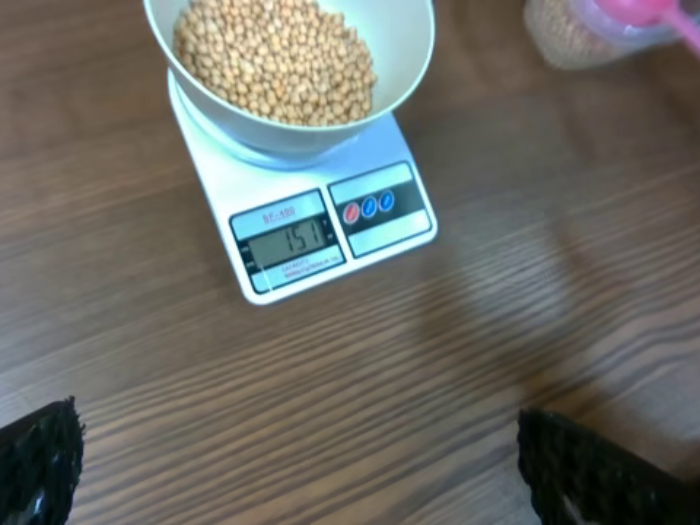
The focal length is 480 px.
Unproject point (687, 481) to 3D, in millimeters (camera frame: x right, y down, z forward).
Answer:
(259, 169, 382)

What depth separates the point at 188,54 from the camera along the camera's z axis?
281 millimetres

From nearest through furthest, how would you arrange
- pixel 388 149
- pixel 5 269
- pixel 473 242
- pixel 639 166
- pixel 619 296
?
pixel 5 269
pixel 388 149
pixel 473 242
pixel 619 296
pixel 639 166

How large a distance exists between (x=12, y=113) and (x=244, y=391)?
0.804 feet

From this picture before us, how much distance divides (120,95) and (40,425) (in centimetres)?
30.9

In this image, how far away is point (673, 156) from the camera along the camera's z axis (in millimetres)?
463

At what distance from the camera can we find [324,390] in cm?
31.9

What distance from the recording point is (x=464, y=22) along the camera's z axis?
0.433 m

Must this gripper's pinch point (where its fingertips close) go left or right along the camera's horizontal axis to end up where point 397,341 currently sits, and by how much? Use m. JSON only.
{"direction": "right", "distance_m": 0.042}

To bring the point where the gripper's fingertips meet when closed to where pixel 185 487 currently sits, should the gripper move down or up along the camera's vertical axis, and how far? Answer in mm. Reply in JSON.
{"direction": "down", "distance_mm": 104}

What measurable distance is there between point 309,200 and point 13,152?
0.656ft

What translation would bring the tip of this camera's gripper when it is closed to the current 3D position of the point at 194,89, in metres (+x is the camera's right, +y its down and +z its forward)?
(-0.071, -0.123, 0.143)

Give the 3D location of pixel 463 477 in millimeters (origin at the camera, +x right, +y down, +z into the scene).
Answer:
(77, 149, 332)

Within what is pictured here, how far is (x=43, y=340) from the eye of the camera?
0.903ft

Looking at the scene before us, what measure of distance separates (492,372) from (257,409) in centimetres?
17.4

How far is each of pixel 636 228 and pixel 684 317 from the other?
0.276 ft

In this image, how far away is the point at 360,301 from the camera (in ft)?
1.119

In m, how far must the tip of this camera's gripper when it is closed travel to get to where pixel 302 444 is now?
0.229

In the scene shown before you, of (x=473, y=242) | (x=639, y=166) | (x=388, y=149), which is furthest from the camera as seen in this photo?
(x=639, y=166)

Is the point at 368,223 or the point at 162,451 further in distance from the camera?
the point at 368,223

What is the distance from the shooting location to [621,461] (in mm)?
75

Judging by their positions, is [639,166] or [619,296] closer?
[619,296]

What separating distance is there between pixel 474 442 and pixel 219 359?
188 millimetres

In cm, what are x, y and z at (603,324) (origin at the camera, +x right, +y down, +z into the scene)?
(20.2, 5.0, 39.5)

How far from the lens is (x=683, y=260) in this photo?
0.435 meters

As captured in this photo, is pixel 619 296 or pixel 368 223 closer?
pixel 368 223

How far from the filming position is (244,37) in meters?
0.305
